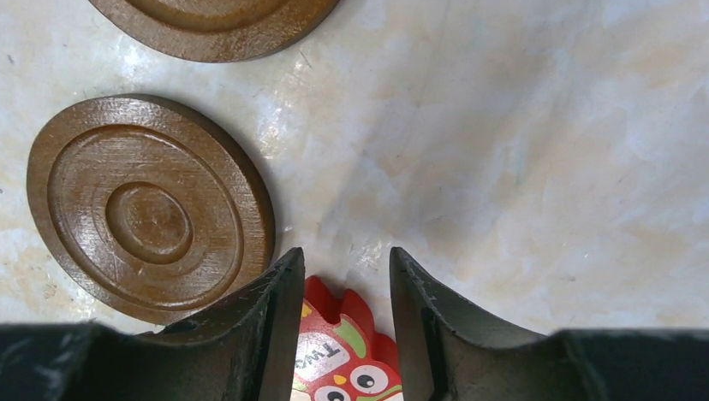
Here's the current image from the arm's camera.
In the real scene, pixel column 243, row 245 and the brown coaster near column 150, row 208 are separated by 5 cm, point to point.
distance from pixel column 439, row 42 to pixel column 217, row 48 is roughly 8 cm
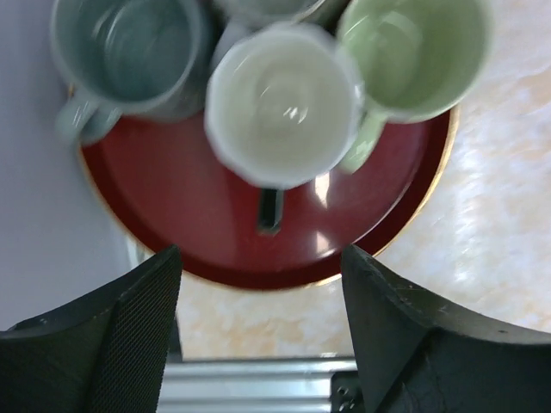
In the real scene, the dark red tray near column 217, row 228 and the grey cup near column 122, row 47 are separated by 17 cm, point to point.
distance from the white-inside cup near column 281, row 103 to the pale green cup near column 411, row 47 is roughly 14 cm
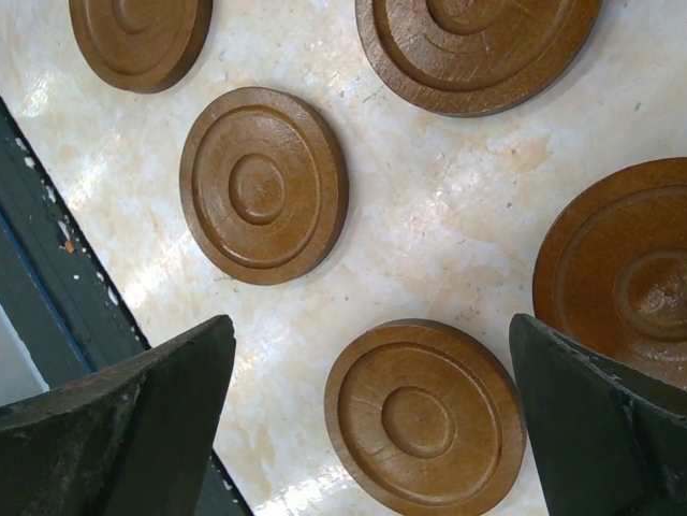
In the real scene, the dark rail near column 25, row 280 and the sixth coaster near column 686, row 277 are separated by 45 cm, point to point.
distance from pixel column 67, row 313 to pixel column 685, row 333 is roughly 41 cm
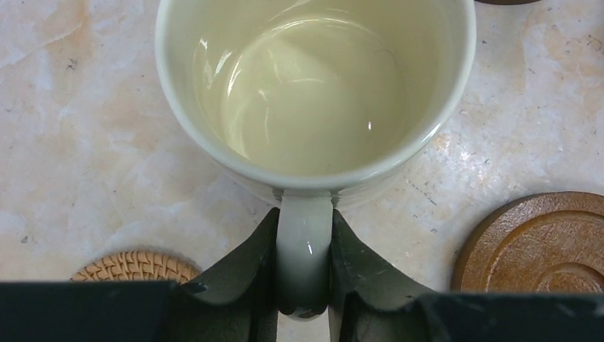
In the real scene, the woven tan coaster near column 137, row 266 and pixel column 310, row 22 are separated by 15 cm, point to point.
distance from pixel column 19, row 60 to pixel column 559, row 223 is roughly 30 cm
